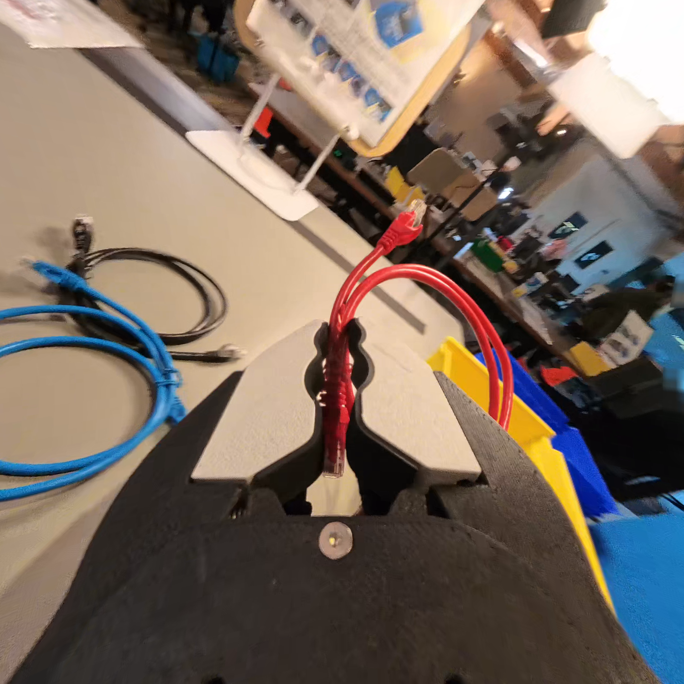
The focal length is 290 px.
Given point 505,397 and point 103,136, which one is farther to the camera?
point 103,136

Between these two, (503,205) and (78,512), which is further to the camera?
(503,205)

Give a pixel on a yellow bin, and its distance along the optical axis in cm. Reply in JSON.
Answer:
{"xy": [477, 377], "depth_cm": 40.1}

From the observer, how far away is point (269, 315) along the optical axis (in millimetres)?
362

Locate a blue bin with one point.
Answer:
(577, 459)

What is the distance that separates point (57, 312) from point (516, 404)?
0.508 m

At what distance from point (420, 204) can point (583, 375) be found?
2.350 meters

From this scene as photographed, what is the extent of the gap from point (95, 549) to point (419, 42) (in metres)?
0.666

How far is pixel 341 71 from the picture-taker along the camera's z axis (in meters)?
0.481

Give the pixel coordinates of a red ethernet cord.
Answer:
[436, 275]

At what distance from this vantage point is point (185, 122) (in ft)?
1.677

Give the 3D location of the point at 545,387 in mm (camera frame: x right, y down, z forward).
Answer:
(1486, 335, 2099)

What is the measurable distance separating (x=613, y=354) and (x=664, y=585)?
2.434 m

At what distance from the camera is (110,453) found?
18.8 cm

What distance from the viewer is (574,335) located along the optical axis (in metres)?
2.633

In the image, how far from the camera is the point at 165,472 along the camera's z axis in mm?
65

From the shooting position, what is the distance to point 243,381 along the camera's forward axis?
3.56 inches

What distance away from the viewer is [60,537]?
0.163 meters

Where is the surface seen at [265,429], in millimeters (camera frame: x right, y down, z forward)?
(-20, 23, 75)

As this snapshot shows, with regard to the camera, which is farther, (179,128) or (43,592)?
(179,128)
